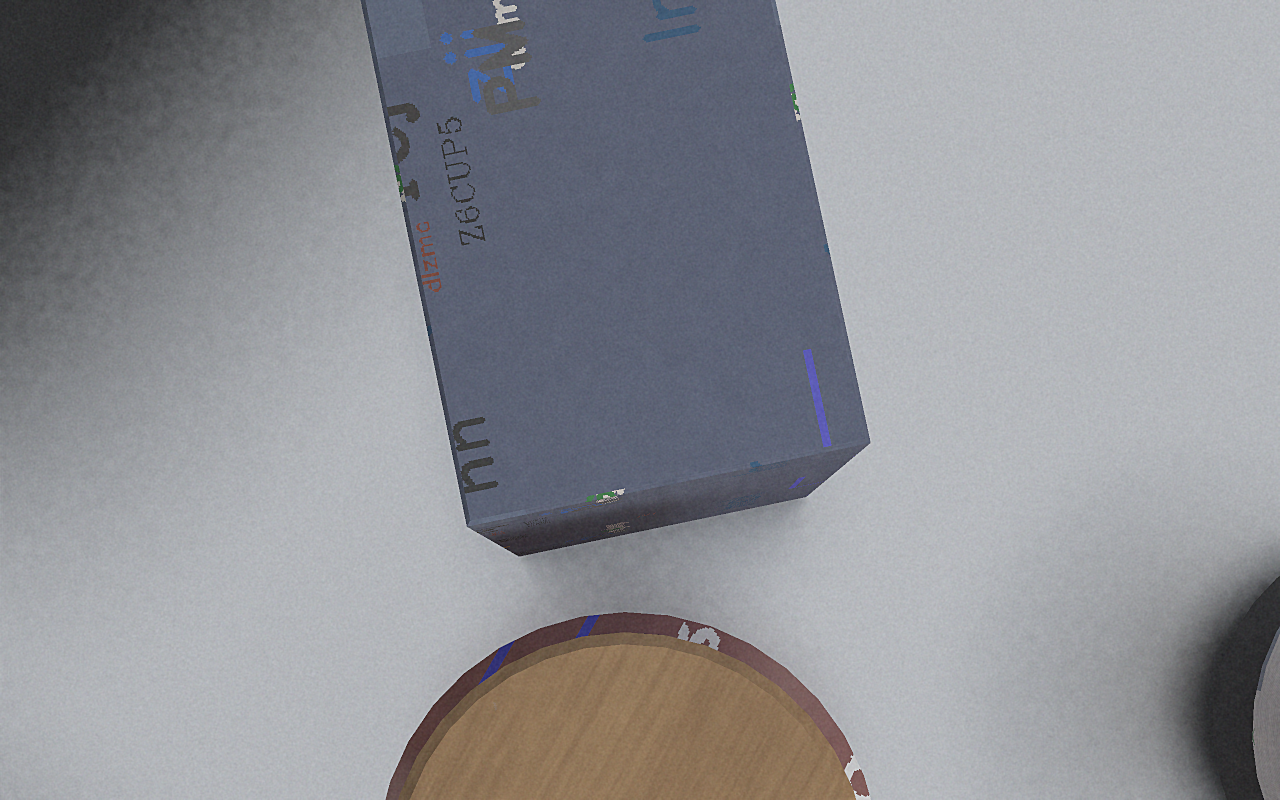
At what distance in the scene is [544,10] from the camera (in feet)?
1.411

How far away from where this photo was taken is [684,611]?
596mm

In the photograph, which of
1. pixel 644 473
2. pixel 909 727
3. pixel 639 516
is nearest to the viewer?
pixel 644 473

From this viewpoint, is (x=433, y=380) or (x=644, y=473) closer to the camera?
(x=644, y=473)

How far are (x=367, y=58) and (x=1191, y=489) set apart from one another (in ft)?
0.687

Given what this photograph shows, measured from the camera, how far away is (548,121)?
0.429m

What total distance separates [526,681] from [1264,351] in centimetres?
22.9

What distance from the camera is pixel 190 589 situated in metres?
0.597

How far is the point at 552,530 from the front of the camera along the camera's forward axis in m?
0.501

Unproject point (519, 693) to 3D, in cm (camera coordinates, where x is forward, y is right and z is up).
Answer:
(44.7, -2.0, -4.9)

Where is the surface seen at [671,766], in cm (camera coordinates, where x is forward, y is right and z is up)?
(44.6, 0.5, -6.1)

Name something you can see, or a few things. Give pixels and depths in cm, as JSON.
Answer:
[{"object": "box", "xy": [616, 260], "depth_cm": 42.7}]

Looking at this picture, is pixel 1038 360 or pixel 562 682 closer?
pixel 562 682

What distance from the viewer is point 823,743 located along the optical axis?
0.447 metres

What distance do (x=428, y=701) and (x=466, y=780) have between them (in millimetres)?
150

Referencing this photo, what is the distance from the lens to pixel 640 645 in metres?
0.448

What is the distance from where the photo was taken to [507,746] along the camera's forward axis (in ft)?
1.464

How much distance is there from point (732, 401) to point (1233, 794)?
0.214 metres
